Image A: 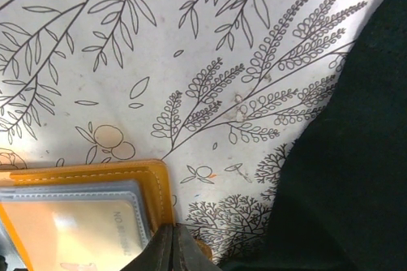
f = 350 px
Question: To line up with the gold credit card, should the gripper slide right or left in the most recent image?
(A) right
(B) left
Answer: B

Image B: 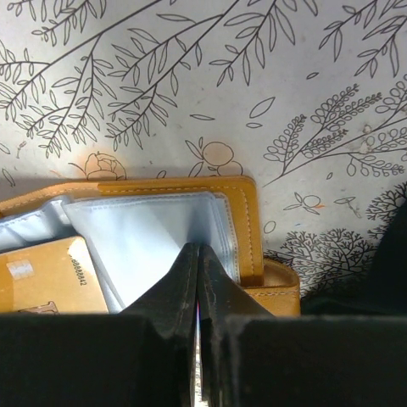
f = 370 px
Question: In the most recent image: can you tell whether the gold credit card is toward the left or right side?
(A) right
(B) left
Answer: B

